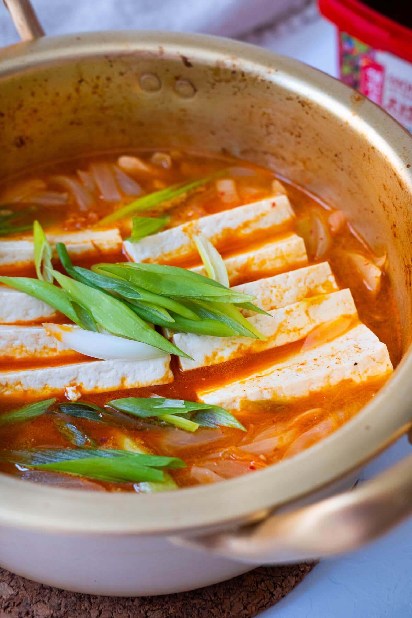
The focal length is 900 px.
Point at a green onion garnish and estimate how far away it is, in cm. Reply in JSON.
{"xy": [174, 409], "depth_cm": 31.5}
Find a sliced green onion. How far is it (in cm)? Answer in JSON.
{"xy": [175, 282], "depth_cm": 33.5}
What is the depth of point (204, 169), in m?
0.411
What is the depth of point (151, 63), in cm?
37.7
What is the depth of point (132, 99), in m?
0.395
